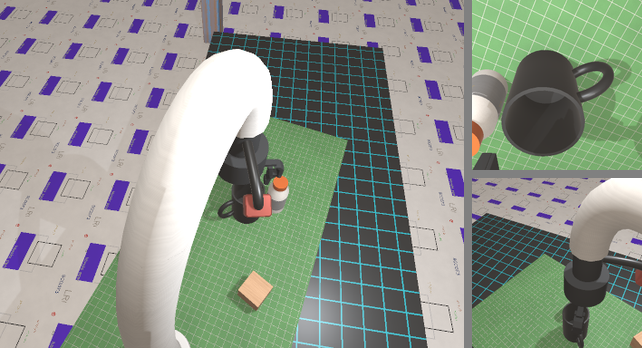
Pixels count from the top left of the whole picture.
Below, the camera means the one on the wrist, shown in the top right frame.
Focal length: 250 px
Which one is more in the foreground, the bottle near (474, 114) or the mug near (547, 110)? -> The bottle
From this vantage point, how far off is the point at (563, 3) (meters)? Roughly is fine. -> 0.25 m
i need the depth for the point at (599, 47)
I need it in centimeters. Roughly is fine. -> 27 cm
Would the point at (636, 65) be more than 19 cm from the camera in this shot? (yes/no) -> Yes
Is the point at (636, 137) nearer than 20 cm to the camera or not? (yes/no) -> No
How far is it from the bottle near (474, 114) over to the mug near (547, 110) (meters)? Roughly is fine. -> 0.09 m
